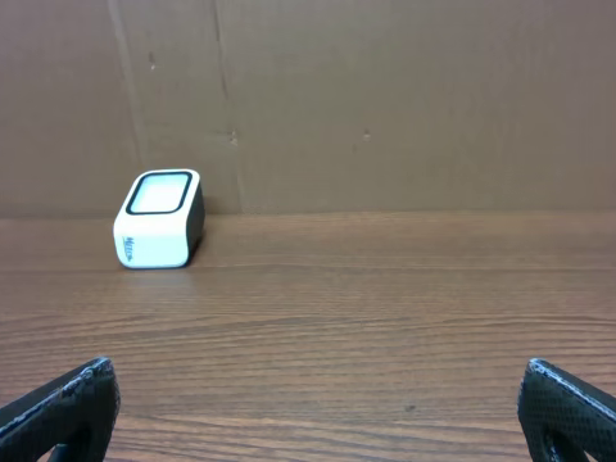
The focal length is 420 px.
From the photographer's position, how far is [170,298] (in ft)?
1.507

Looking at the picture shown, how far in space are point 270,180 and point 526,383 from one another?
56.3 centimetres

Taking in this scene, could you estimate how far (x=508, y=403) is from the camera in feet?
1.005

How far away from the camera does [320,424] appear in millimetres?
302

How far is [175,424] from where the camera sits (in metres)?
0.310

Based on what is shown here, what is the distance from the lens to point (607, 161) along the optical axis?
573 mm

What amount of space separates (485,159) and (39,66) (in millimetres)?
651

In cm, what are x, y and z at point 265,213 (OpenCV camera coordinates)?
(-6.7, -2.7, 65.5)

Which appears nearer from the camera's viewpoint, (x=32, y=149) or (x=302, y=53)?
(x=302, y=53)

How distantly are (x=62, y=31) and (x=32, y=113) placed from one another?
0.135 metres

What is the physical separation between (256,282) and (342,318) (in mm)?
119

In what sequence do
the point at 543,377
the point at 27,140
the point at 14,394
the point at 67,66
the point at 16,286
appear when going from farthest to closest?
1. the point at 27,140
2. the point at 67,66
3. the point at 16,286
4. the point at 14,394
5. the point at 543,377

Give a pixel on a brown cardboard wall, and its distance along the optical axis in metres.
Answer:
[424,104], 0.566 metres

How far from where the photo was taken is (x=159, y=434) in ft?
0.995

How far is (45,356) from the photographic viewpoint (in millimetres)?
388

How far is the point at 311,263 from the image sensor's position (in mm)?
507

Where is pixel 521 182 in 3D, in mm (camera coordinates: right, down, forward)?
(311, -70, 597)

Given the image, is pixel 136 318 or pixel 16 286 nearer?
pixel 136 318
